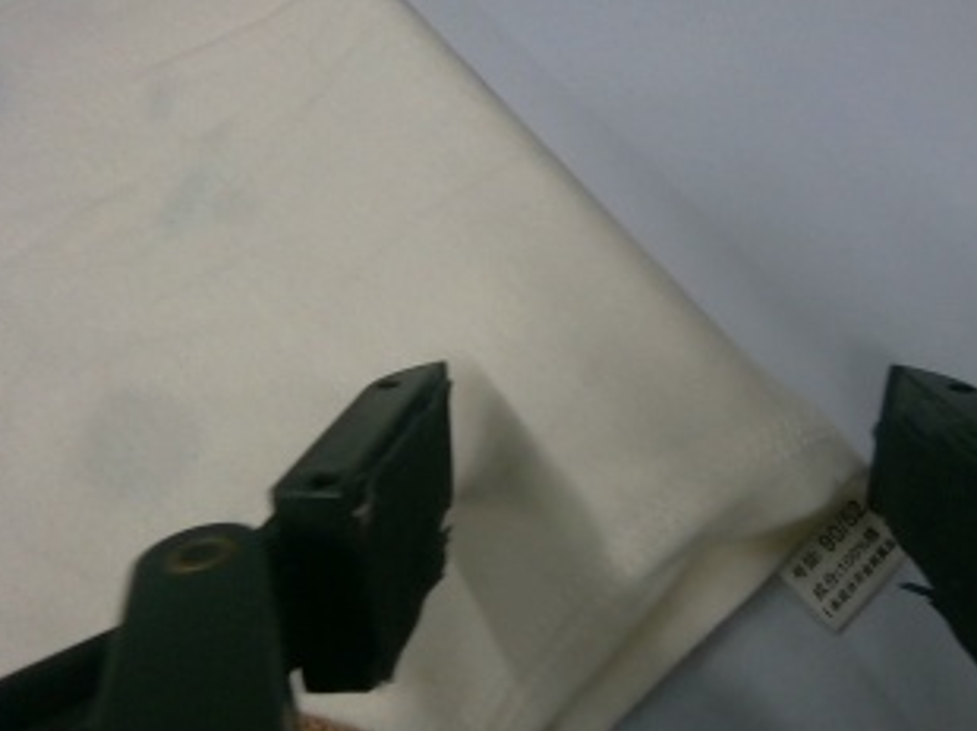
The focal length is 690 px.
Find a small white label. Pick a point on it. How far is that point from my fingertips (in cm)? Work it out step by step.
Where the fingertips would meet: at (648, 414), depth ~ 11.2 cm
Small white label: at (846, 568), depth ~ 10.4 cm
Ahead = object depth - fingertip depth = 10.4 - 11.2 = -0.8 cm
Right of the fingertips ~ 3.0 cm
Down from the fingertips ~ 2.3 cm
Total distance = sqrt(ahead**2 + right**2 + down**2) = sqrt((-0.8)**2 + 3.0**2 + 2.3**2) = 3.9 cm
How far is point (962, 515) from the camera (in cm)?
7.3
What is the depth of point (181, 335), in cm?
13.2
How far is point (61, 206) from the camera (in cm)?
14.8
